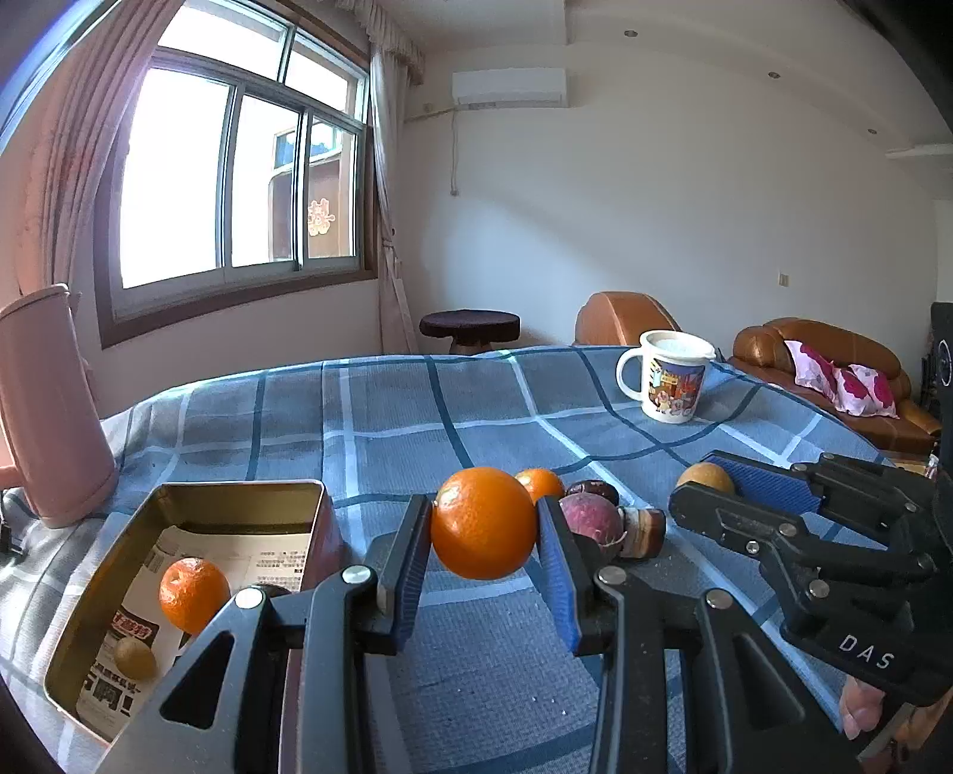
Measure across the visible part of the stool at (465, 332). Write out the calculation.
Actual size ≈ 58.8 cm
Edges: (420, 332), (519, 332)
Apparent size = 519 - 420 = 99 px
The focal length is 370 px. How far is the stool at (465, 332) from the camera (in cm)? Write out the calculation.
Depth = focal length * actual size / apparent size = 370 * 58.8 / 99 = 219.8 cm
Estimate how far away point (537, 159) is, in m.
2.068
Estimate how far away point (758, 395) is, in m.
0.378
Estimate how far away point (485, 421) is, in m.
0.398
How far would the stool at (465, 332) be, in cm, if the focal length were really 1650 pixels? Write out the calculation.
Depth = focal length * actual size / apparent size = 1650 * 58.8 / 99 = 980.0 cm
